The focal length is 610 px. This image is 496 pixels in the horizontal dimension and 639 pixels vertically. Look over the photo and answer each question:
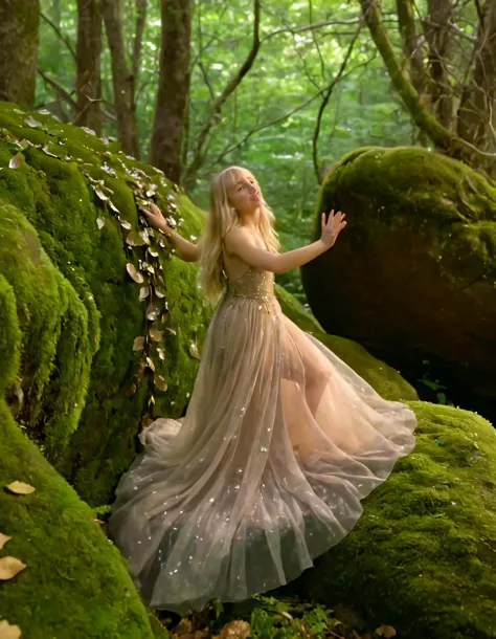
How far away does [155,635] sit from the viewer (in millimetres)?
1957

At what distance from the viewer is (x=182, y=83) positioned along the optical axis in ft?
19.4

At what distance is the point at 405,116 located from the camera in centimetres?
1098

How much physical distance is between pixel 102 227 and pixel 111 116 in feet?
25.5

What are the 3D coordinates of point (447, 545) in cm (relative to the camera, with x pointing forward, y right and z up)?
(276, 90, -102)

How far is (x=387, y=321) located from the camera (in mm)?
5766

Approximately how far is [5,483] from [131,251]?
194cm

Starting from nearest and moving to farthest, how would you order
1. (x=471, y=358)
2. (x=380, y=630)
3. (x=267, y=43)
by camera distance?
(x=380, y=630), (x=471, y=358), (x=267, y=43)

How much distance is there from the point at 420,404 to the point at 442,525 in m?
1.36

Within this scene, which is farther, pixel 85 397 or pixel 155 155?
pixel 155 155

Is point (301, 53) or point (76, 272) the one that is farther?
point (301, 53)

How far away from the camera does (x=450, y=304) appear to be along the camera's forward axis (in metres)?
5.47

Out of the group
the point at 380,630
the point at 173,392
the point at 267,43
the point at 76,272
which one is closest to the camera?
the point at 380,630

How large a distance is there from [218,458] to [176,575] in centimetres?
64

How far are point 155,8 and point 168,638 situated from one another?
1206 centimetres

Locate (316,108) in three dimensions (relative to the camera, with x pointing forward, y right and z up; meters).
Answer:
(11.99, 1.35, 4.14)

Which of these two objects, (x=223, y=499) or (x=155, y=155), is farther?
(x=155, y=155)

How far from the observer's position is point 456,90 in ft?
22.2

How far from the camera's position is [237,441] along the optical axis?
3.18 meters

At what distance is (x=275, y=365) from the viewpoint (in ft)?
10.8

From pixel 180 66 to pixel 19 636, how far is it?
5530 mm

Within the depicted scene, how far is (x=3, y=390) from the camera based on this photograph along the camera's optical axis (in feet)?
7.08

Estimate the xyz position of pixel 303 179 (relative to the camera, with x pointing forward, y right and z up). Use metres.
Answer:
(10.36, 0.95, 2.37)
